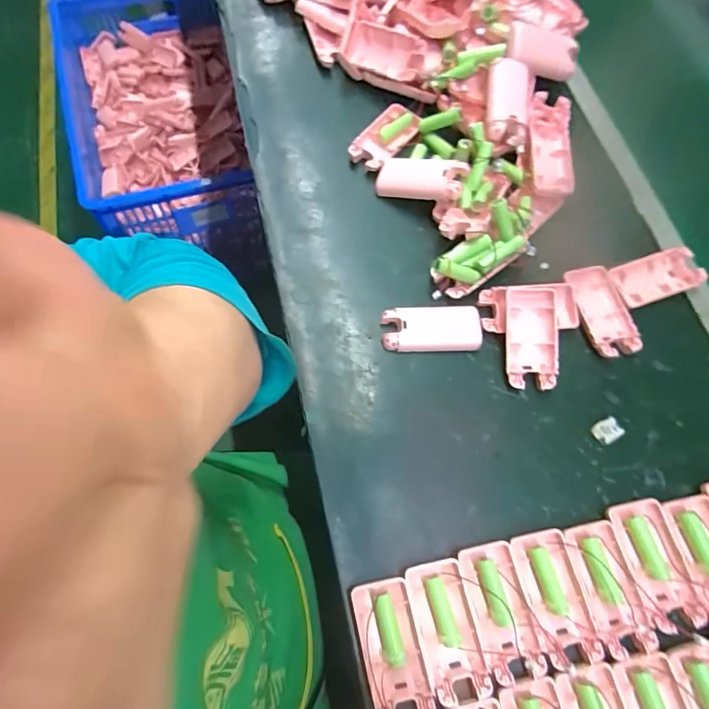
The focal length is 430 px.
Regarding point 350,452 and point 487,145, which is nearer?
point 350,452

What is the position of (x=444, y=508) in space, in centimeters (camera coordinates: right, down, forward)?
(7.6, 13.2, 37.1)

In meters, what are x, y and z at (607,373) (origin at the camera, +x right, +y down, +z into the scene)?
(0.241, 0.020, 0.433)

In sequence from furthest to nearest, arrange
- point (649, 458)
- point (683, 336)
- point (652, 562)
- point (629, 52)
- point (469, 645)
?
point (629, 52) > point (683, 336) > point (649, 458) > point (652, 562) > point (469, 645)

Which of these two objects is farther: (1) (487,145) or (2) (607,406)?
(1) (487,145)

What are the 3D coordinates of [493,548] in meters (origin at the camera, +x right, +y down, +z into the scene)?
(0.113, 0.160, 0.357)

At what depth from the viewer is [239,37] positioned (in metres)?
0.57

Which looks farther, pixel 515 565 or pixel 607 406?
pixel 607 406

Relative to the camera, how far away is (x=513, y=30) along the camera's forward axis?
49.1cm

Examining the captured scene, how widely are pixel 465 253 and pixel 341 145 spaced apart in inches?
7.78

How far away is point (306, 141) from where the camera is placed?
508 millimetres

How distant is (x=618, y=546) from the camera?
36.8 centimetres

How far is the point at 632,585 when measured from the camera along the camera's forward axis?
0.35m

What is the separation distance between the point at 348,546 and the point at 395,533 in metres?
0.04

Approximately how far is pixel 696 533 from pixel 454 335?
0.841 ft

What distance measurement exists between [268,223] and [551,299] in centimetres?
29.4

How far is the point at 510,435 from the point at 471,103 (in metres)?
0.37

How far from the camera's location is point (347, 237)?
0.47m

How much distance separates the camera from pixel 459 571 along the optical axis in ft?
1.13

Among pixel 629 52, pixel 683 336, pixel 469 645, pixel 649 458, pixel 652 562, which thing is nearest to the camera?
pixel 469 645

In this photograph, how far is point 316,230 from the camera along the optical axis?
47.2 centimetres

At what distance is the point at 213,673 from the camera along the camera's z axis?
242mm

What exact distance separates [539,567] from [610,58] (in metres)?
0.72
